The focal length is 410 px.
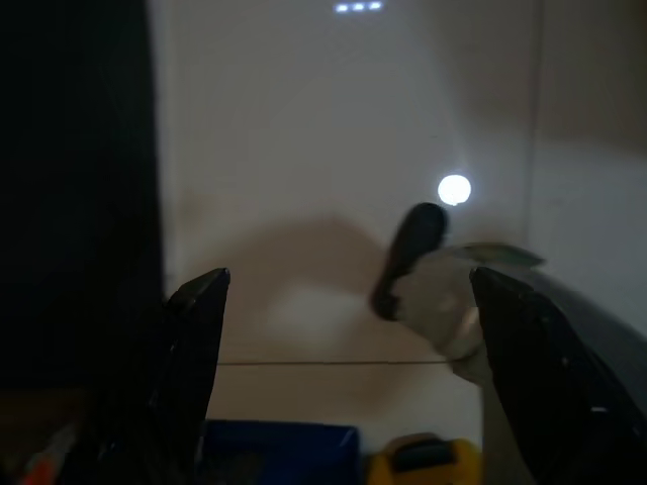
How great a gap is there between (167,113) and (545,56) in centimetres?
58.0

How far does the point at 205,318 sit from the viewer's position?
9.1 cm

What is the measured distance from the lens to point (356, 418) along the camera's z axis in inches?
27.14

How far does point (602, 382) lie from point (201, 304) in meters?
0.077

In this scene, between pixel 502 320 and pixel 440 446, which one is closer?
pixel 502 320

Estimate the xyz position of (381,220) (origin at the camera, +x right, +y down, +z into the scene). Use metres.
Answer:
(0.085, -0.032, 0.641)

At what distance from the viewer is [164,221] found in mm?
632

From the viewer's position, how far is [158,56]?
0.613 metres

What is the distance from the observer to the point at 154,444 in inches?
2.68

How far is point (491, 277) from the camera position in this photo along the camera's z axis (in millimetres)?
105

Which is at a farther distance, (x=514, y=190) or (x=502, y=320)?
(x=514, y=190)

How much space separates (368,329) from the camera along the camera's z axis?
66.5cm

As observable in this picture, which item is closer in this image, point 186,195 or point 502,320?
point 502,320

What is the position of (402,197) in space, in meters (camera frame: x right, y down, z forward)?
(0.118, -0.068, 0.639)

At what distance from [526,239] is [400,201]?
21.1 centimetres

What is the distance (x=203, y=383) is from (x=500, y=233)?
639 millimetres

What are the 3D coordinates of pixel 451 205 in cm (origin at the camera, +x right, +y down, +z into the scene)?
(19.5, -5.6, 64.3)

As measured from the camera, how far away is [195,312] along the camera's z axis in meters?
0.086

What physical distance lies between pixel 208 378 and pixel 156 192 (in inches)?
23.08

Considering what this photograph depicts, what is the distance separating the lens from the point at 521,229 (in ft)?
2.135

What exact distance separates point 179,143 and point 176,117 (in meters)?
0.039
